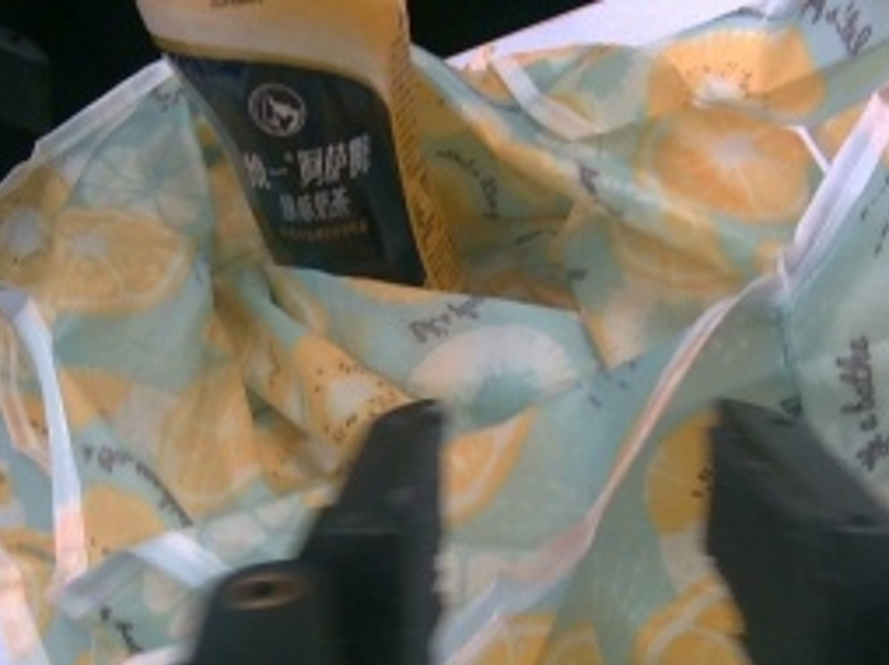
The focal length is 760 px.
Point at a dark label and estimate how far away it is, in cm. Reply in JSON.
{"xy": [299, 117], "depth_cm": 17.7}
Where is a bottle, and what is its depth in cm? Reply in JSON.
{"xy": [295, 64], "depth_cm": 16.7}
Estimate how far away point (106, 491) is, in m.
0.187
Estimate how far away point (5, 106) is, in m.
0.224
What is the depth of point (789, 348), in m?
0.112
